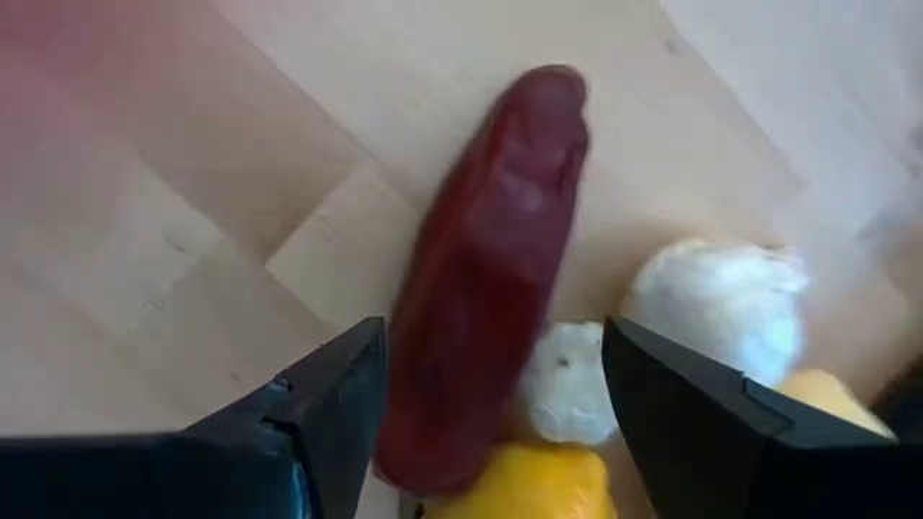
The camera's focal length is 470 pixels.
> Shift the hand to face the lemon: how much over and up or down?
Right 5 mm, then down 44 mm
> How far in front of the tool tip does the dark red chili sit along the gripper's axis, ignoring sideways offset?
Approx. 11 mm
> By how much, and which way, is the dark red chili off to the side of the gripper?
Left 3 mm
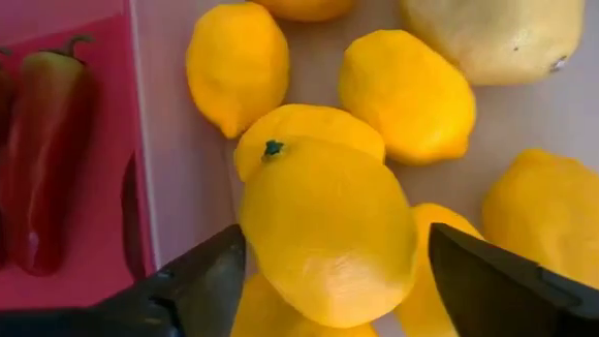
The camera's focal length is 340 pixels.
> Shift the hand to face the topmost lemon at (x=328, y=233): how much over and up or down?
Left 4 mm, then up 14 mm
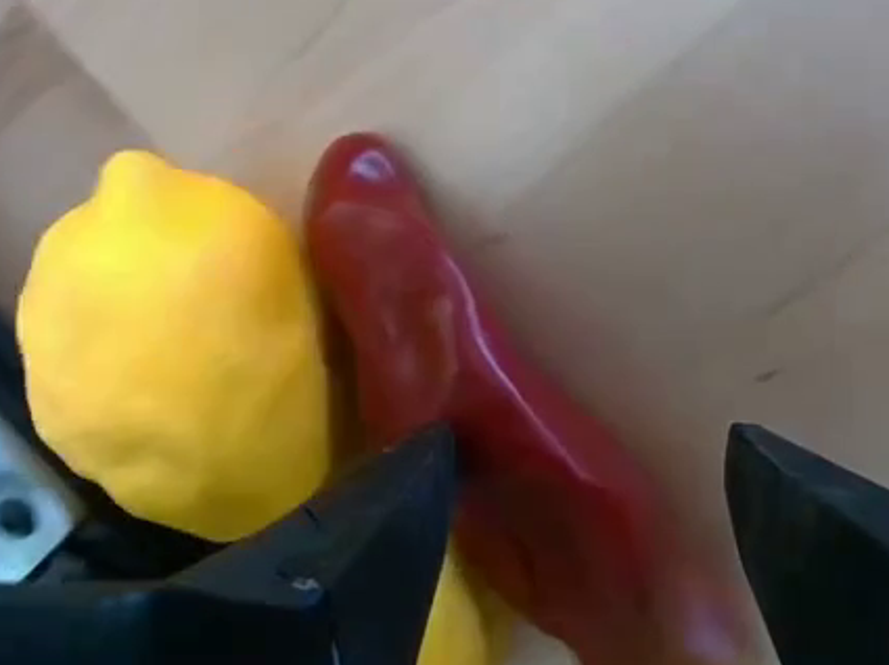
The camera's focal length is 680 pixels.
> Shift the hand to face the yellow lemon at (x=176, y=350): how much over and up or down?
Left 63 mm, then up 16 mm
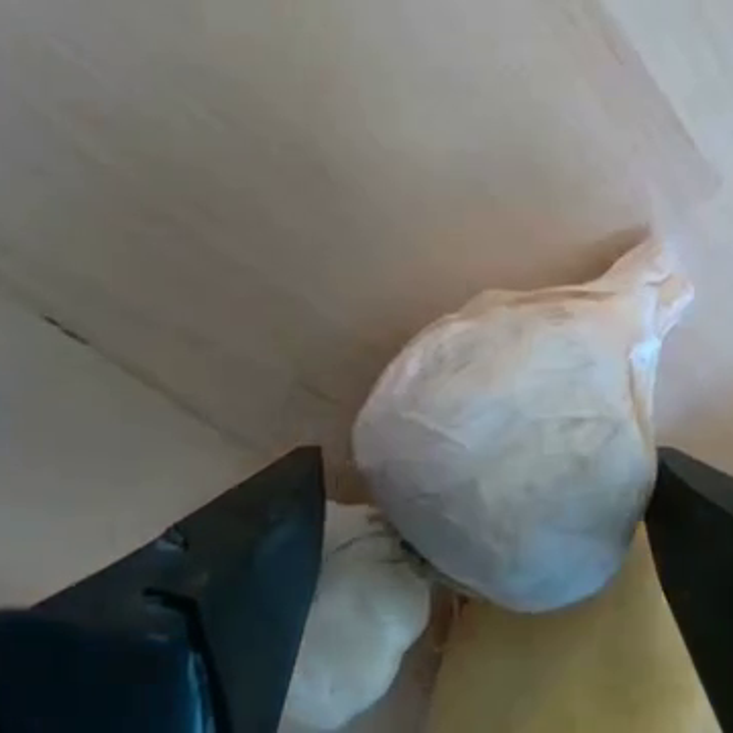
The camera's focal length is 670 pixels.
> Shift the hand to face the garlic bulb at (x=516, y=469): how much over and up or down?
Right 1 mm, then up 11 mm
